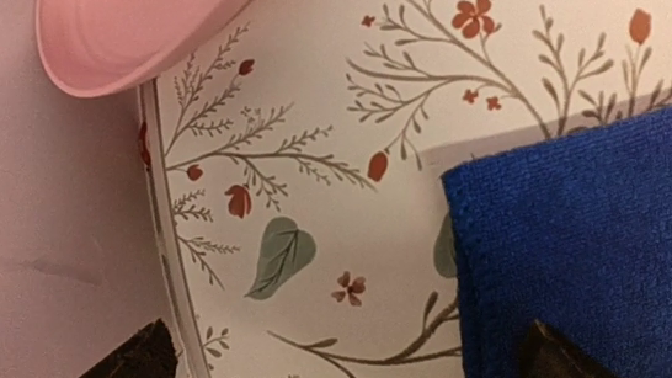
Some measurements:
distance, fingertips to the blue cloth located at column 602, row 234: 0.069 m
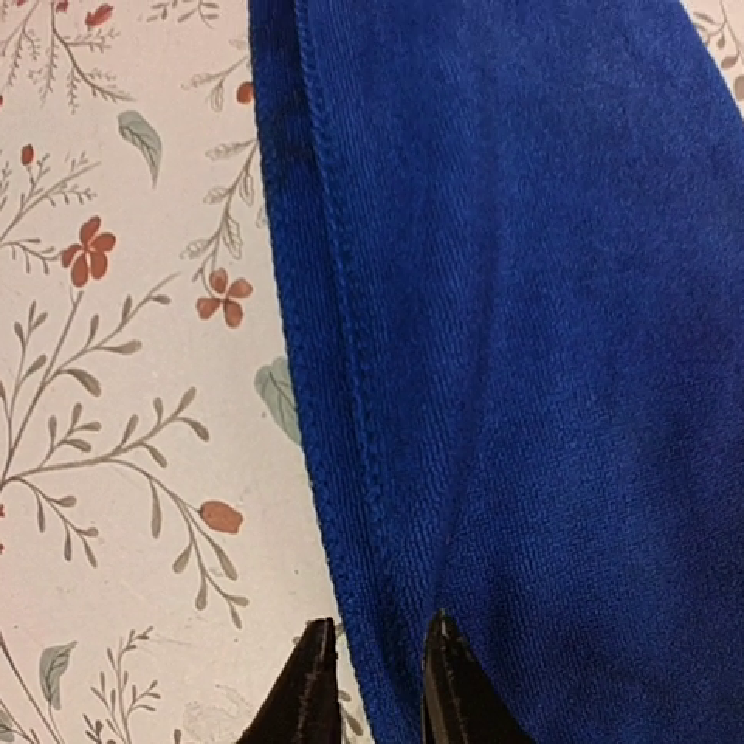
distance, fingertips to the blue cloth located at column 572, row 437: 0.062 m
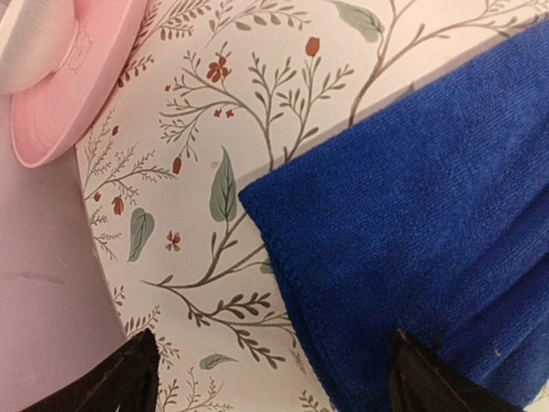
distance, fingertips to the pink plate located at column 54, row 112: 0.247 m
